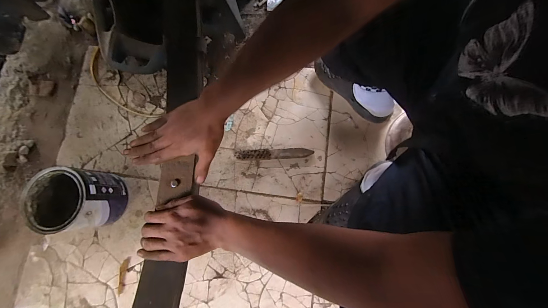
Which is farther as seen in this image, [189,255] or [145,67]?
[145,67]

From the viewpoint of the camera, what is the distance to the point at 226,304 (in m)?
0.60

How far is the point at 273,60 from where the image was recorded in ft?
1.06

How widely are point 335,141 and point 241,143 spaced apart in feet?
0.90

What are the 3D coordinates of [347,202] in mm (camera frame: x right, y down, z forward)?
(182, 120, 572)

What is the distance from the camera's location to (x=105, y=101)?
2.312ft

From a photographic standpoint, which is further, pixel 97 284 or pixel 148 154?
pixel 97 284

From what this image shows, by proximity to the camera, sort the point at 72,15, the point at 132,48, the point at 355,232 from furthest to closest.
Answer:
the point at 72,15
the point at 132,48
the point at 355,232

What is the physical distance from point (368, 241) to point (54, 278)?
0.81 meters

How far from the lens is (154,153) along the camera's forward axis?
0.42 metres

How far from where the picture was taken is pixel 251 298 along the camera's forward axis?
60.4cm

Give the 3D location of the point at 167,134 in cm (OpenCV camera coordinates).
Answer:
(-19.0, -3.6, 41.3)

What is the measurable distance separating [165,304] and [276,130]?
0.48 meters

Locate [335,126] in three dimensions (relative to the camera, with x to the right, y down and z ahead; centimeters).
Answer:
(17.7, -7.8, 66.4)

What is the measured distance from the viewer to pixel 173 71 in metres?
0.45

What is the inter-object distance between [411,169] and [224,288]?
1.750 feet

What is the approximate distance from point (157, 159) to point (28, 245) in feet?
1.82

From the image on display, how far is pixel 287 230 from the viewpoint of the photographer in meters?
0.30

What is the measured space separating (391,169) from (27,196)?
2.536 ft

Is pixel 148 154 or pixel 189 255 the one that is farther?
pixel 148 154

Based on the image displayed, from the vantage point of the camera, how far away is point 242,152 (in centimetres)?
65.6

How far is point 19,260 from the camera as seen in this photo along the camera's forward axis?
620mm

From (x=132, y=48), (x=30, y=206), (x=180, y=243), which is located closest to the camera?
(x=180, y=243)
